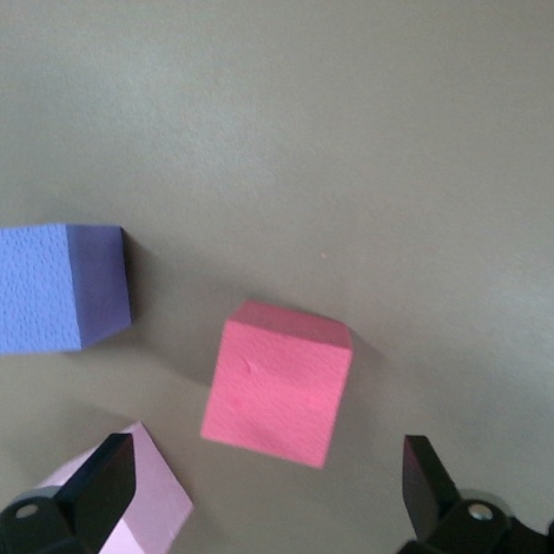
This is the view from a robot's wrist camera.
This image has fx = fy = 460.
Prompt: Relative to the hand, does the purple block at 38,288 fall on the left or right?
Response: Pretty sure it's left.

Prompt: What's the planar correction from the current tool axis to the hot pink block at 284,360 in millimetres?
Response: Shift 4 mm to the right and 24 mm up.

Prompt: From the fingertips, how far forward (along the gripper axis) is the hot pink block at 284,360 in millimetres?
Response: 51 mm along the approach axis.

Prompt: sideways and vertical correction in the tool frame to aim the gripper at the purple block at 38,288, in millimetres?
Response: The alignment correction needed for the purple block at 38,288 in the gripper's frame is 113 mm to the left and 57 mm up.

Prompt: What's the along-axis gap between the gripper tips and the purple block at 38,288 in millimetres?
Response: Looks like 57 mm.

